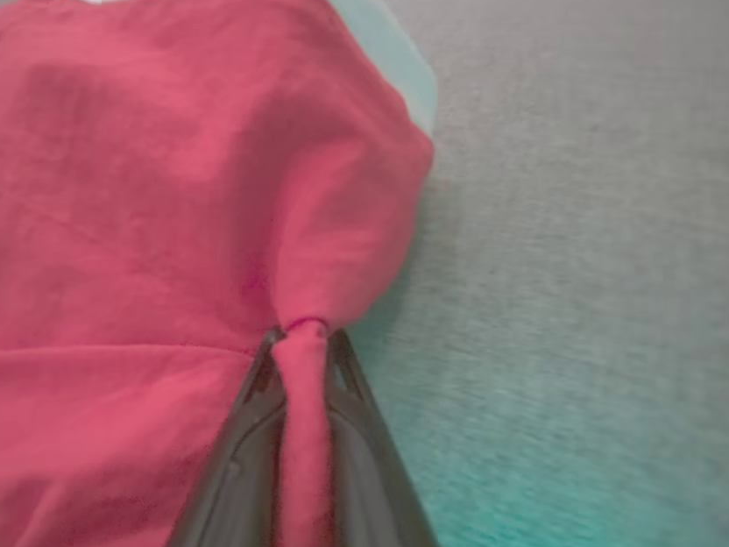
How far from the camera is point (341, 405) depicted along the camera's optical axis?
0.073 meters

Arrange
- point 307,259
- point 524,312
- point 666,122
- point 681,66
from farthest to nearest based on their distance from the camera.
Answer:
point 681,66 > point 666,122 > point 524,312 > point 307,259

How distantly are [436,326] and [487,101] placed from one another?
0.101 m

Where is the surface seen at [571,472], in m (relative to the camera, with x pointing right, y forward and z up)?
(0.045, 0.099, -0.044)

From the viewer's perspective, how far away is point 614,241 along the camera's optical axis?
132mm

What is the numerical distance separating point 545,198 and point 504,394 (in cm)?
6.6

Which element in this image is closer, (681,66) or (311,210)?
(311,210)

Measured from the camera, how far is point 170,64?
0.099 metres

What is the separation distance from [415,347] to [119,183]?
0.276ft

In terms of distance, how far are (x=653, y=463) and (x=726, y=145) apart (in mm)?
110

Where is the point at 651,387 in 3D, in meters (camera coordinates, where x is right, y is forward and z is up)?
(0.066, 0.108, -0.027)

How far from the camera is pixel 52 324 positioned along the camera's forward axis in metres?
0.088

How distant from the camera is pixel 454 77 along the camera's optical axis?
18.9cm

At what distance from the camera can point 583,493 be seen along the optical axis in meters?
0.096

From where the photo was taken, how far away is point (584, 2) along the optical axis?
224 mm

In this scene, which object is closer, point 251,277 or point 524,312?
point 251,277

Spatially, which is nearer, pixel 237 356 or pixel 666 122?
pixel 237 356

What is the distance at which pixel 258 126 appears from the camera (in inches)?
3.56

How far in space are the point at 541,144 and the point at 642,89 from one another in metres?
0.050

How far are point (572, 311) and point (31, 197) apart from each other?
0.455 ft

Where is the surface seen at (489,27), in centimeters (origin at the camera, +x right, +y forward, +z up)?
(5.7, 21.6, 11.4)

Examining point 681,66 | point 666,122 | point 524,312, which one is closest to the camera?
point 524,312

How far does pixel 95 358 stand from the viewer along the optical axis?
0.284ft
